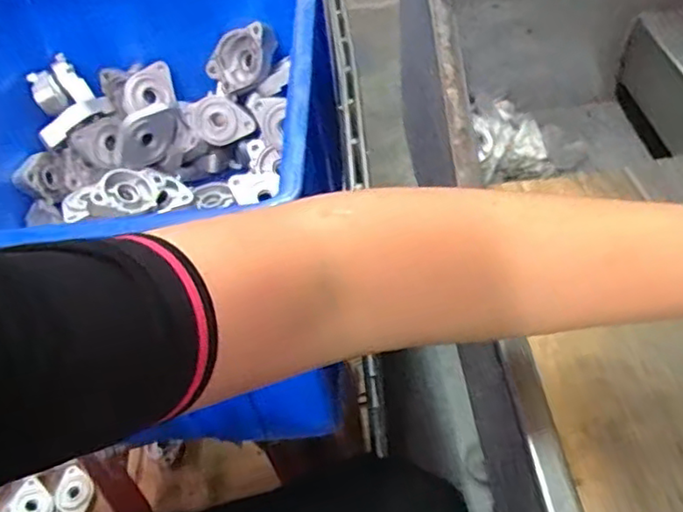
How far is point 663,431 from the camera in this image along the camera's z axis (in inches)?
13.61

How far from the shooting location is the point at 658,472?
33.1cm

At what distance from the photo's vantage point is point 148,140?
0.83 m

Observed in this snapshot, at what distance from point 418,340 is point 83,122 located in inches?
25.20

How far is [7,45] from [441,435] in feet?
3.12

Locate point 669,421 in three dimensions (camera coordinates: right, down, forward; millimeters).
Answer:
(179, 90, 349)

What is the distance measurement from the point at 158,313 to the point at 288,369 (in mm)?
70

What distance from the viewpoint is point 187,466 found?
1.12 m

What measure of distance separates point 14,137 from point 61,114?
6.2cm

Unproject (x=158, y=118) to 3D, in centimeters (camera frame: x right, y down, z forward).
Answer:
(-23.6, -17.6, 82.0)

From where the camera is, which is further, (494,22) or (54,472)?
(54,472)

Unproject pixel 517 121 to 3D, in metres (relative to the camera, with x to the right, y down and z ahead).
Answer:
(0.183, -0.140, 0.664)

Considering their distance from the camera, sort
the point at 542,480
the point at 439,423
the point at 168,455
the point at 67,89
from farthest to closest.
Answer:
the point at 439,423 > the point at 168,455 > the point at 67,89 > the point at 542,480

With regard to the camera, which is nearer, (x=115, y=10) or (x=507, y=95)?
(x=507, y=95)

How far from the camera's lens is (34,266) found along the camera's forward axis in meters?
0.24

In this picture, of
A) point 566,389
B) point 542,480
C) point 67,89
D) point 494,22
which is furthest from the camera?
point 67,89

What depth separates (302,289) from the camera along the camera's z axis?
272 millimetres

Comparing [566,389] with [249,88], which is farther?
[249,88]

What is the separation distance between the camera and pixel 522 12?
0.66m

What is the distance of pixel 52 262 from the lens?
24.1 centimetres

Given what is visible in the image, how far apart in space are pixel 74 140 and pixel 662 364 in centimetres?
70.3

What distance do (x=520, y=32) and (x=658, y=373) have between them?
0.43 metres

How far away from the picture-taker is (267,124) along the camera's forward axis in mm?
836
